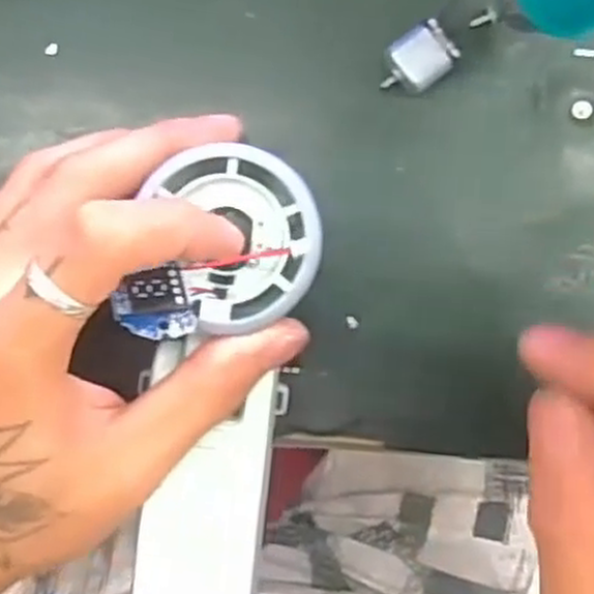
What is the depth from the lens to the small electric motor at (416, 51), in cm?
29.0
